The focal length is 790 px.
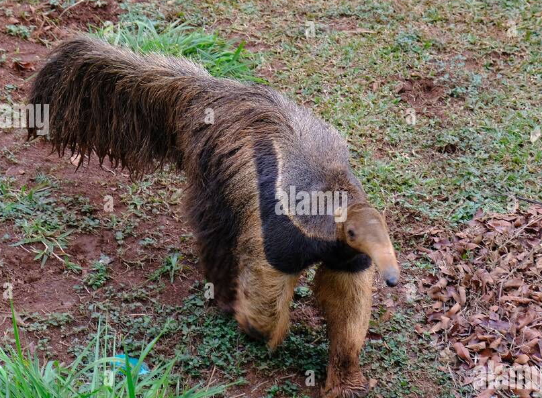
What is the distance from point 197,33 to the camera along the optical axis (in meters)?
7.88

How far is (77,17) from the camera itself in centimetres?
844

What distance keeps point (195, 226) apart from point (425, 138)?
2732mm

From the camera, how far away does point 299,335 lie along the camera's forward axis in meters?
5.72

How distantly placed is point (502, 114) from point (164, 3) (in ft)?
12.5

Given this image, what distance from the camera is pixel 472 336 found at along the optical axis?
18.2 ft

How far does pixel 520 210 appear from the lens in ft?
21.5

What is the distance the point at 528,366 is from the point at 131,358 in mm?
2710

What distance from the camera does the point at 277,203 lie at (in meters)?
4.93

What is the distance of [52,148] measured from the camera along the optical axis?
258 inches

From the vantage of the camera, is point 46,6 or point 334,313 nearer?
point 334,313

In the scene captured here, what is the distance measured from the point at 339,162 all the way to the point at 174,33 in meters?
3.55

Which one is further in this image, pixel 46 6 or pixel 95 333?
pixel 46 6

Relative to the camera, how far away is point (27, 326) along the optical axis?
5439 mm

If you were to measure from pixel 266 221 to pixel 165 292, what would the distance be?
1.35 metres

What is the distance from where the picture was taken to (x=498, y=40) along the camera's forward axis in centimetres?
861

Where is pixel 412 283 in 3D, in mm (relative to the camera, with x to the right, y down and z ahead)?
(1092, 652, 6030)

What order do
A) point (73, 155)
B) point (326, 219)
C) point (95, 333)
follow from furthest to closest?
point (73, 155) → point (95, 333) → point (326, 219)

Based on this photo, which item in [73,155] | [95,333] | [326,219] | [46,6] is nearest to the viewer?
[326,219]

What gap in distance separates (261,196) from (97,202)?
2.14 metres

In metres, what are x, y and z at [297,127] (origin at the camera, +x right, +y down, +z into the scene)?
(0.18, -0.47, 5.24)

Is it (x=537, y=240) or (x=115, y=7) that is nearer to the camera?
(x=537, y=240)

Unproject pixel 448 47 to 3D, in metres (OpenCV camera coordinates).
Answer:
(1.90, -1.62, 8.44)
